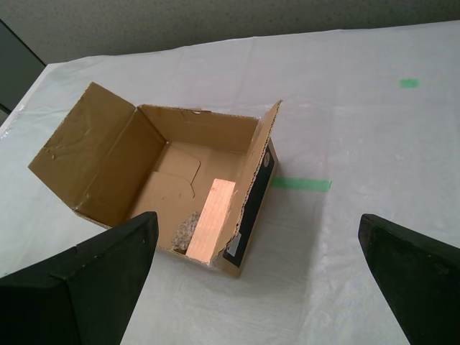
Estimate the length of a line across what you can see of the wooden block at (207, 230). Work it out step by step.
Actual size ≈ 11.9 cm
Edge pixels: (197, 260), (224, 180)
Apparent size = √((224 − 197)² + (260 − 180)²) = 84 px
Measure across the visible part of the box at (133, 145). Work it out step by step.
Actual size ≈ 30.1 cm
Edge pixels: (63, 121), (264, 191)
Apparent size = √((264 − 63)² + (191 − 121)²) = 213 px
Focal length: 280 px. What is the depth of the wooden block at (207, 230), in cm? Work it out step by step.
Depth = focal length × actual size ÷ apparent size = 280 × 11.9 ÷ 84 = 39.7 cm
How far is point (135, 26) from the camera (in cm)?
82.3
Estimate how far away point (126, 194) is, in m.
0.48
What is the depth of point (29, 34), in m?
0.96
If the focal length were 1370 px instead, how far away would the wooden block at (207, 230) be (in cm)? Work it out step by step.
Depth = focal length × actual size ÷ apparent size = 1370 × 11.9 ÷ 84 = 194.1 cm
